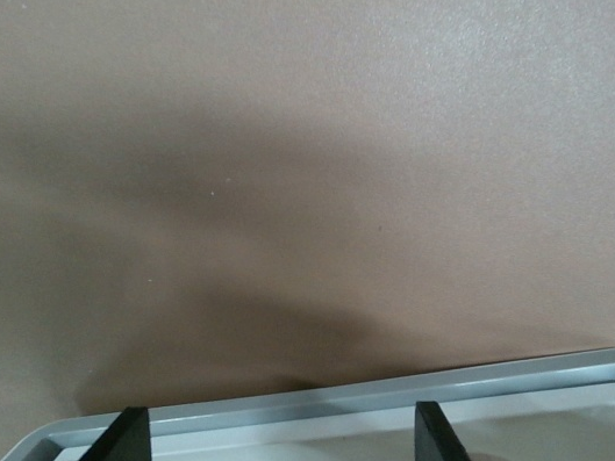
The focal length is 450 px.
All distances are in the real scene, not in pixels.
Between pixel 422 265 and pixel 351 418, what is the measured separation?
0.238ft

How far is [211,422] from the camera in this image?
199 mm

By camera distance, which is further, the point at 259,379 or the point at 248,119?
the point at 259,379

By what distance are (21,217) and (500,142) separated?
0.650 feet

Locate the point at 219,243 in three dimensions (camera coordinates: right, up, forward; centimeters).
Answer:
(-3.7, -0.5, 18.9)

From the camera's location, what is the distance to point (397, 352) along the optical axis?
19.8cm

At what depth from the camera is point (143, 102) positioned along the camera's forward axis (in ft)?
0.571

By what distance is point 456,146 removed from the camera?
0.553 feet

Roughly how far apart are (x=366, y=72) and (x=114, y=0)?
0.094 m

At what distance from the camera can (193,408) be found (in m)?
0.209

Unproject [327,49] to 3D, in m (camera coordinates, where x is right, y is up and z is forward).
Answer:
(0.007, 0.065, 0.162)

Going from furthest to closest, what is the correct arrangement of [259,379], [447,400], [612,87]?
[259,379] > [447,400] > [612,87]

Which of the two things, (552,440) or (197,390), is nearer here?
(552,440)

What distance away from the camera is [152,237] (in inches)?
7.52

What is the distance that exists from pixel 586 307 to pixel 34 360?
0.252 metres

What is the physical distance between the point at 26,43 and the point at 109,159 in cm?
5.0

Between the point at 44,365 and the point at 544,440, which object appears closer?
the point at 544,440

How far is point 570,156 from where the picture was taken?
16.6 centimetres

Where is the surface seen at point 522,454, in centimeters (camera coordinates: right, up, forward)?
(8.7, -9.1, 17.7)

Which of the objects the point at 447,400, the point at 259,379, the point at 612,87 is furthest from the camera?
the point at 259,379

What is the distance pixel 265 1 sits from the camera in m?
0.160

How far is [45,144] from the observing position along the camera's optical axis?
18.3cm

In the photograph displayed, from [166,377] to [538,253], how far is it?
0.174 m
